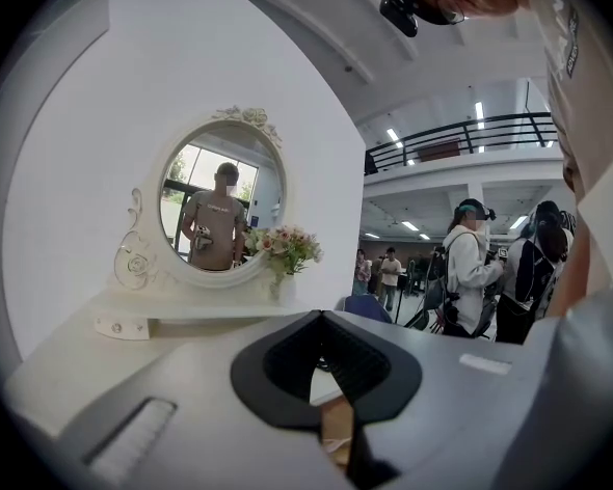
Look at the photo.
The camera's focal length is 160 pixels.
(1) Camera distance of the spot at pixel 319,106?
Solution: The camera is 29.5 inches from the spot at pixel 319,106.
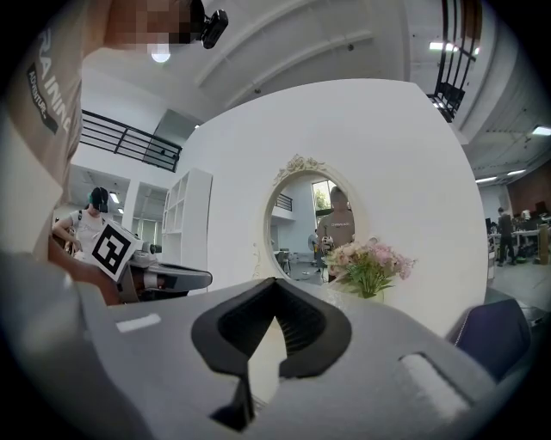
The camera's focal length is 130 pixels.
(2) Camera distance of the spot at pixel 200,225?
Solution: The camera is 48.9 inches from the spot at pixel 200,225.
